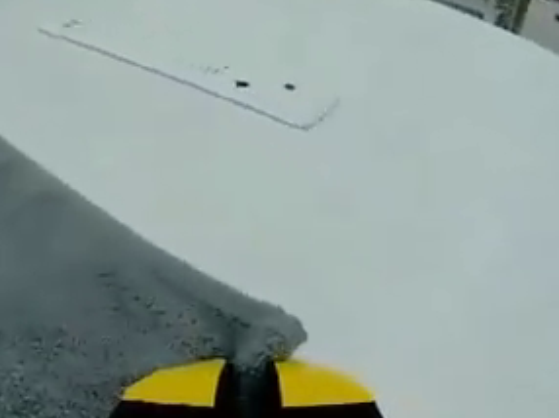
| which nearer the surface at (495,45) vs the surface at (75,368) | The surface at (75,368) |
| the surface at (249,385) distance from viewpoint | 112 mm |
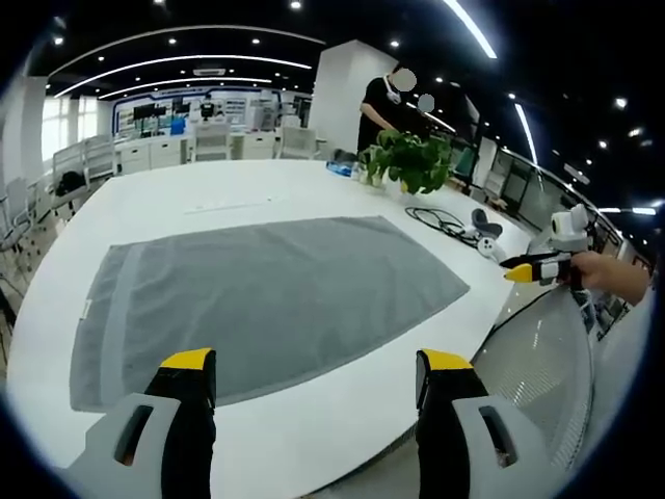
| which nearer the surface at (396,220) vs the surface at (308,423) | The surface at (308,423) |
| the surface at (349,106) distance from viewpoint | 2781 mm |
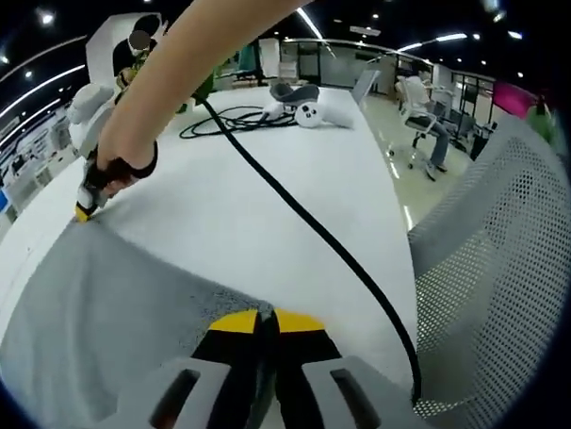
| which nearer the surface at (206,125) vs the surface at (393,354) | The surface at (393,354) |
| the surface at (272,131) distance from viewpoint | 403 mm |
